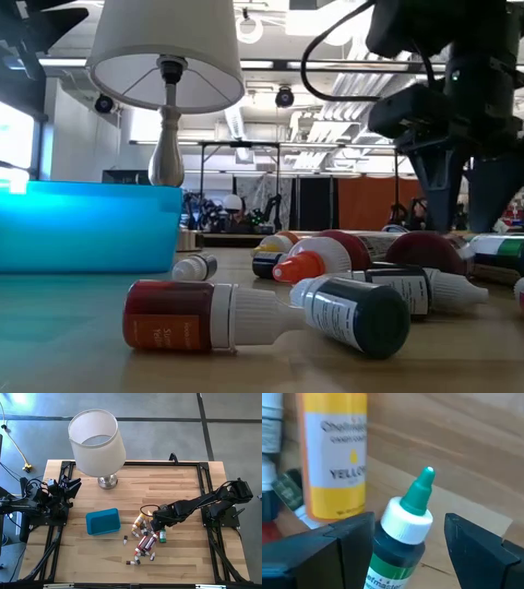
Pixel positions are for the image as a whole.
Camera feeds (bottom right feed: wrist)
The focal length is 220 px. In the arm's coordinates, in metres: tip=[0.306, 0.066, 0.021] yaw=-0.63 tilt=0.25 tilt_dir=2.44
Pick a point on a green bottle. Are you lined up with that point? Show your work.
Green bottle: pixel (401, 544)
Spot straight below the gripper: (414, 517)
Gap right in the picture ≈ -0.006 m
Gap up in the picture ≈ -0.016 m
Picture right, in the arm's axes = (cos(yaw), sin(yaw)) = (cos(-0.63), sin(-0.63)) = (0.808, -0.589)
Picture up, in the arm's axes = (-sin(yaw), cos(yaw)) = (0.589, 0.808)
Move = gap right × picture right + gap up × picture up = -0.006 × (0.808, -0.589) + (-0.016) × (0.589, 0.808) = (-0.014, -0.009) m
Target = tip + move = (0.306, 0.066) + (-0.014, -0.009) = (0.292, 0.057) m
Length of the move = √((-0.014)² + (-0.009)²) = 0.017 m
Lined up (within 0.02 m)? 0.017 < 0.02, so yes
